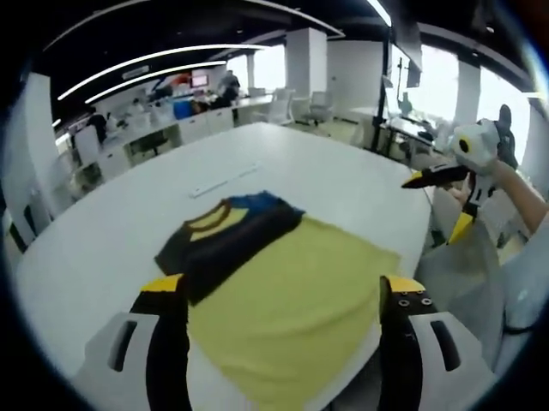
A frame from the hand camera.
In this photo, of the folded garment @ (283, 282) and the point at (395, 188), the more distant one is the point at (395, 188).
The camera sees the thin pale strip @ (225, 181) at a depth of 57.3 cm.
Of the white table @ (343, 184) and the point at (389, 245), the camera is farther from the white table @ (343, 184).
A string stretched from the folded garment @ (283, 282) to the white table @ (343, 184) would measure 37.0 cm.
